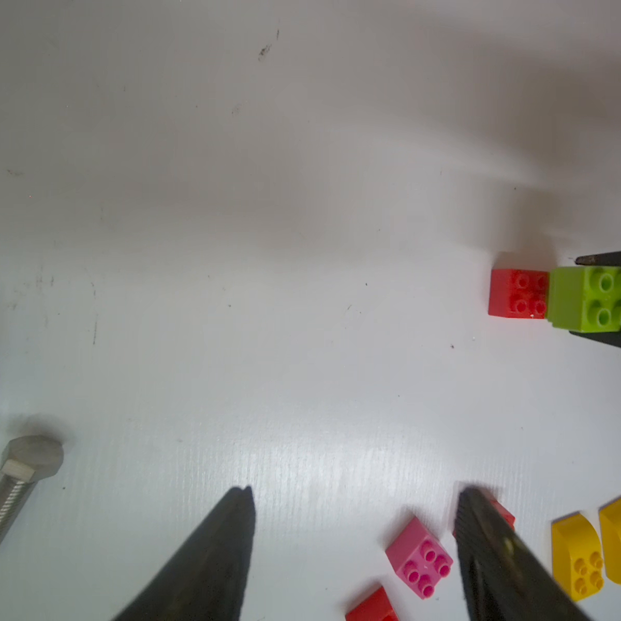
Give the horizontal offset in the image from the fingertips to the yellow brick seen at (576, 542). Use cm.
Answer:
Right 17.7 cm
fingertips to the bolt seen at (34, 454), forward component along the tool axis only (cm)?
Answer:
Roughly 5.9 cm
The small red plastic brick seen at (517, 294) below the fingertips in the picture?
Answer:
No
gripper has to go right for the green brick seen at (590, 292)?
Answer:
Yes
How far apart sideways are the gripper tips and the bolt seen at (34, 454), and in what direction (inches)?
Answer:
Left 6.2 in
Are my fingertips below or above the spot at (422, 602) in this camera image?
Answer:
Above
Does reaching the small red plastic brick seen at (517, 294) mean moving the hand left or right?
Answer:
Right
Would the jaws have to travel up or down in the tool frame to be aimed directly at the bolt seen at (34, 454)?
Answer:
Down
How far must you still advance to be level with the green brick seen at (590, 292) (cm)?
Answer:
Roughly 13.3 cm
